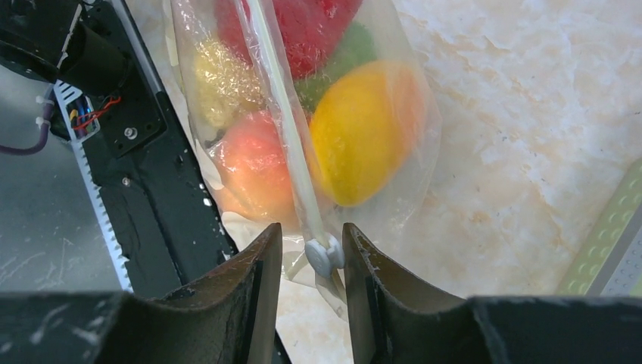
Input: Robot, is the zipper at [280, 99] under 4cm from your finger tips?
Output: No
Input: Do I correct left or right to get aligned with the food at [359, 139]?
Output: Right
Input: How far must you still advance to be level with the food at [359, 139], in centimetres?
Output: About 4.6cm
